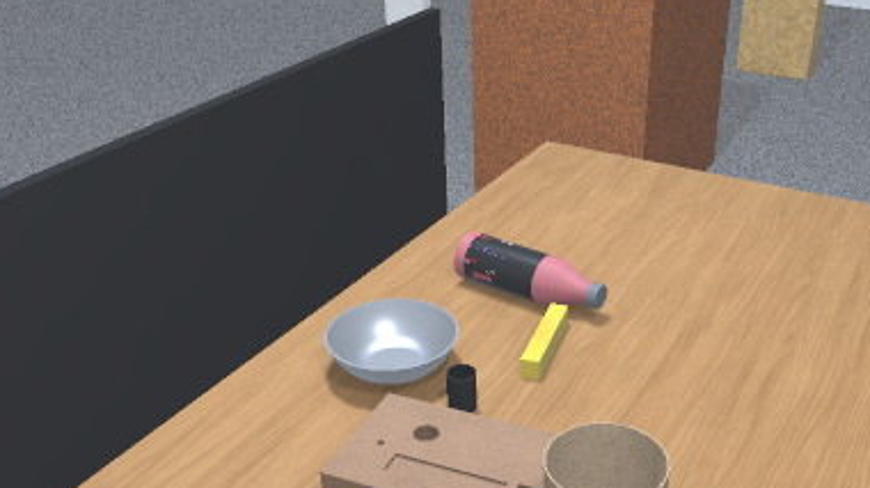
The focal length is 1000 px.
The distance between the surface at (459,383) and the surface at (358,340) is 16.9 centimeters.
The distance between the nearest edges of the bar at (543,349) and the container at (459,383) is 6.5 centimeters.
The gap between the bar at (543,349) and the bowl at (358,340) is 7.0 centimeters.
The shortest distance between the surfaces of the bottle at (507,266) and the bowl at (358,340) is 10.9 centimeters.
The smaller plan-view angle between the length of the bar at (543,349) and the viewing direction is 22°.
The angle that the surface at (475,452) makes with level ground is 0°.
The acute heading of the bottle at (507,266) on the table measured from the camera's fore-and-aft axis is 51°.
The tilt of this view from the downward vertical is 63°.
